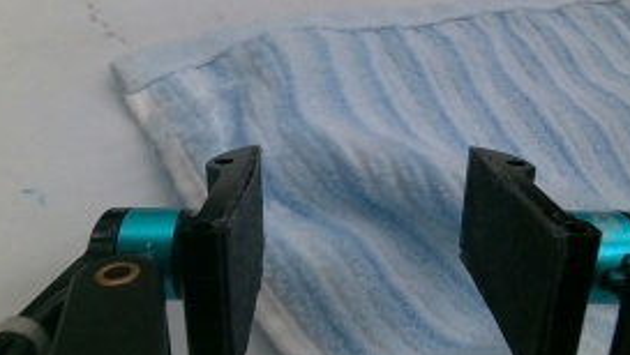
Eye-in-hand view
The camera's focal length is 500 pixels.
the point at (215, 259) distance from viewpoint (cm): 7.3
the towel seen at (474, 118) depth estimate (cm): 17.9
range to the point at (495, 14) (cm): 21.5
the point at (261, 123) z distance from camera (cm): 15.7
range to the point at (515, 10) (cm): 22.1
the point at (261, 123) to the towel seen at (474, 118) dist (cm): 7.7
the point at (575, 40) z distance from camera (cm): 22.1
